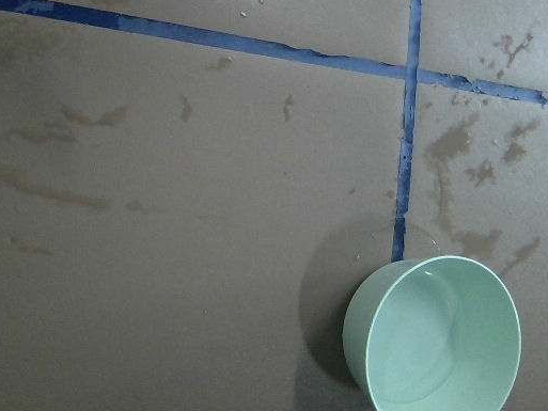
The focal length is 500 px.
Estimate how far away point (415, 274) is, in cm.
34.7
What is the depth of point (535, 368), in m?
0.390
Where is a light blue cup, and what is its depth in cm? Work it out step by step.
Position in the image: (433, 336)
Edge pixels: (343, 333), (519, 333)
Apparent span = 519 - 343 = 176 px
Real span ≈ 11.8 cm
Distance = focal length × real span / apparent span = 500 × 11.8 / 176 = 33.5 cm
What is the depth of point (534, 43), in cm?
39.5
